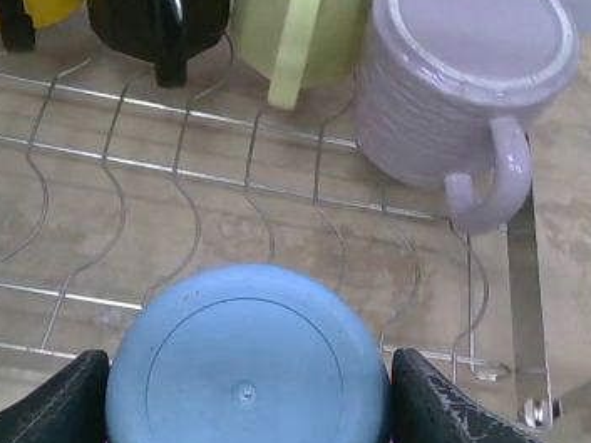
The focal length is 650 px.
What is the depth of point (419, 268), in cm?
39.5
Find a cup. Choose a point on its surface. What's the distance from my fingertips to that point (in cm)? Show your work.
Where the fingertips would meet: at (255, 366), depth ≈ 14.8 cm
Cup: at (471, 42), depth ≈ 30.1 cm
Forward = object depth − fingertip depth = 30.1 − 14.8 = 15.3 cm
Right of the fingertips ≈ 9.2 cm
Down from the fingertips ≈ -12.4 cm
Straight-line distance = √(forward² + right² + down²) = √(15.3² + 9.2² + (-12.4)²) = 21.7 cm
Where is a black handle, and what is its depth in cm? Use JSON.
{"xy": [17, 24], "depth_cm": 32.4}
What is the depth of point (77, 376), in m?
0.124
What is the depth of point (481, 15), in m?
0.311
